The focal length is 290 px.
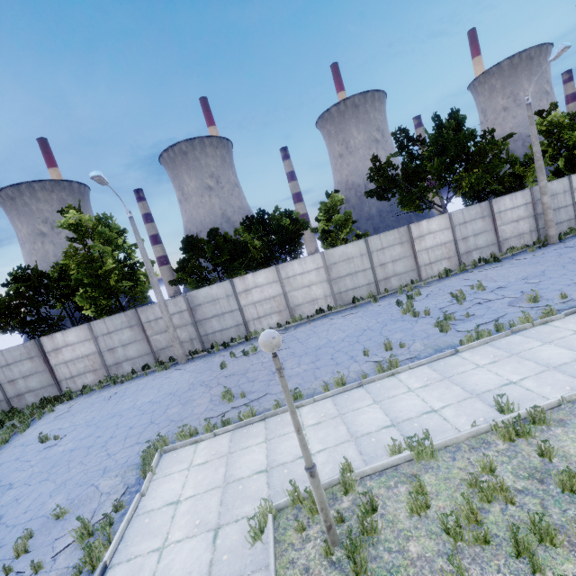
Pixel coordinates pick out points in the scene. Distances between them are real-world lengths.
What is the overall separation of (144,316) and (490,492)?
1721 cm

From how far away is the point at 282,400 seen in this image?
9.05 meters

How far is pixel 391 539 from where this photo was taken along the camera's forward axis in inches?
166

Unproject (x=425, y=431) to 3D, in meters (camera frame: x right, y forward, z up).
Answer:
(2.89, 6.06, -3.02)

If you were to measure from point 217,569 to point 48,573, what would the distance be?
11.8 ft

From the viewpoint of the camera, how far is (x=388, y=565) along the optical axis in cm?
391

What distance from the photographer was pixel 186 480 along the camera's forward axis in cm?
678

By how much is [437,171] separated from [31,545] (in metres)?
28.2

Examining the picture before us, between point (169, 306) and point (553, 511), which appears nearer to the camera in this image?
point (553, 511)

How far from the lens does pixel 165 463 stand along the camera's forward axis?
25.1 feet

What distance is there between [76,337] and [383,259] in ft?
63.0

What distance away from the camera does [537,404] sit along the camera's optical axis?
18.6 ft

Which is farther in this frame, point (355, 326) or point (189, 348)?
point (189, 348)

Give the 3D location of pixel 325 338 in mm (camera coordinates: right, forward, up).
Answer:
(1748, 13477, -2379)

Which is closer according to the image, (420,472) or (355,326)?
(420,472)

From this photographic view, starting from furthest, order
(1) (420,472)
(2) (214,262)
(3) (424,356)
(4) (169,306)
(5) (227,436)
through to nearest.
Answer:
(2) (214,262) → (4) (169,306) → (3) (424,356) → (5) (227,436) → (1) (420,472)

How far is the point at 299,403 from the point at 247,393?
2.59m

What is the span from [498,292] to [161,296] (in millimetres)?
16588

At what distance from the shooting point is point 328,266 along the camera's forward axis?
1794 cm

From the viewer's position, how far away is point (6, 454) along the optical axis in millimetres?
11367

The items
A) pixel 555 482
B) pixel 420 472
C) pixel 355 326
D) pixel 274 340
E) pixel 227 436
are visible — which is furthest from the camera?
pixel 355 326

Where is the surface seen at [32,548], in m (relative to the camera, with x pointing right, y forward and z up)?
(-5.37, 6.06, -5.48)

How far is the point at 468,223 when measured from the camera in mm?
18719
